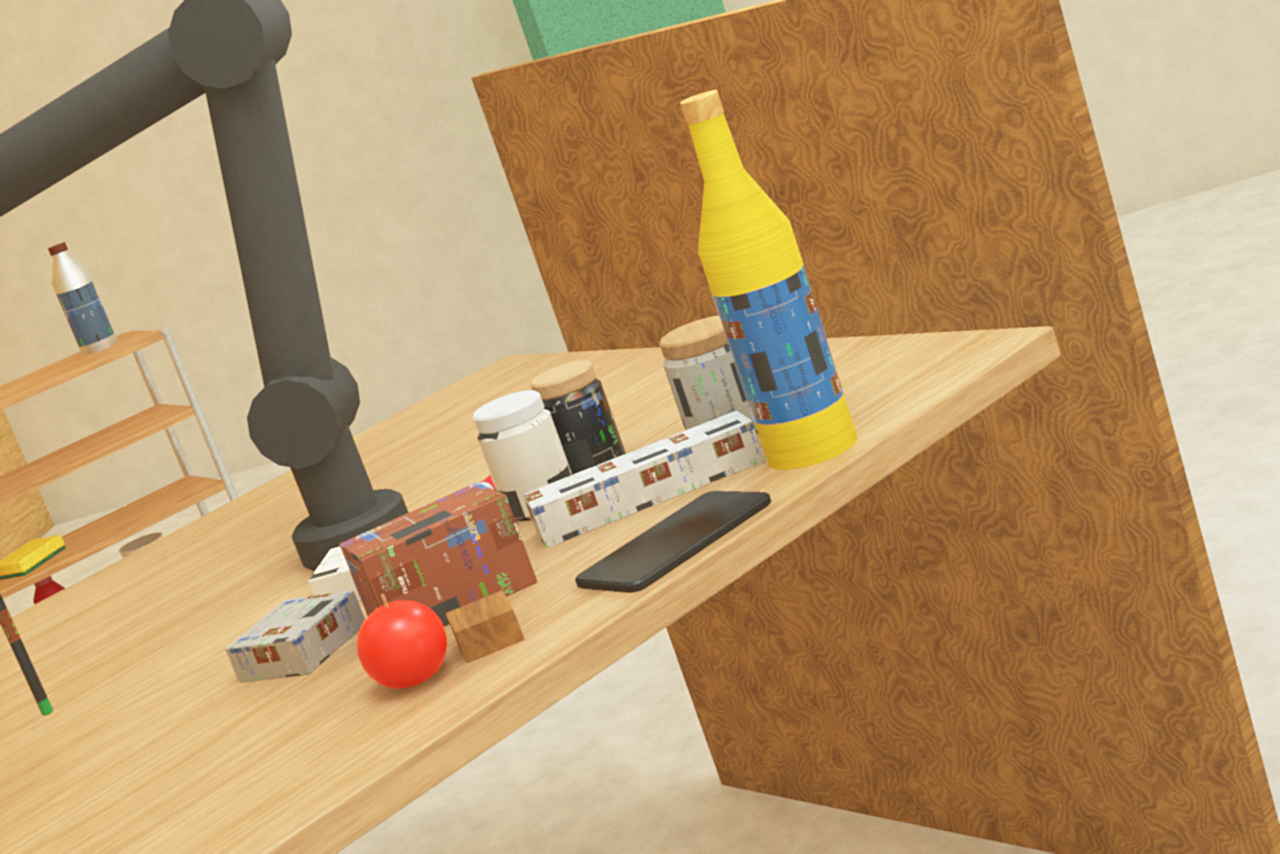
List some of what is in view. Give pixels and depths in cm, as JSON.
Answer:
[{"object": "jar", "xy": [580, 414], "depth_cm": 166.8}]

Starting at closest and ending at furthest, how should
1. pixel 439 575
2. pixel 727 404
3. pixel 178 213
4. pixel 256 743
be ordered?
pixel 256 743 < pixel 439 575 < pixel 727 404 < pixel 178 213

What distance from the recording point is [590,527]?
5.098 ft

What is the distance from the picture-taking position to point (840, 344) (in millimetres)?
1843

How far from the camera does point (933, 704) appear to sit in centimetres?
214.9

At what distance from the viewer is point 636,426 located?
5.924 ft

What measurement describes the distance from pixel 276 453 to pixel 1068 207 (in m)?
0.74

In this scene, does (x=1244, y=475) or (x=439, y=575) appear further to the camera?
(x=1244, y=475)

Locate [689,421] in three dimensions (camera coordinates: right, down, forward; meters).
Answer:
(0.043, -0.005, 1.655)

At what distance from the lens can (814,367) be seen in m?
1.51

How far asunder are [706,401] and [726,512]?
0.19 meters

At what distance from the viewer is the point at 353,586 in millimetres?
1577

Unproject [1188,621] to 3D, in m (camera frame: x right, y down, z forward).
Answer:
(0.523, 0.185, 1.831)

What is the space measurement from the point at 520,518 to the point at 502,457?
5.7cm

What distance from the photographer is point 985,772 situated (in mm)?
2135

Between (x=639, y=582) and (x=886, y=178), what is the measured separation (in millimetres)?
644

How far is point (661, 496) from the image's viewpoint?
156.2cm

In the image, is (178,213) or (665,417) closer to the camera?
(665,417)
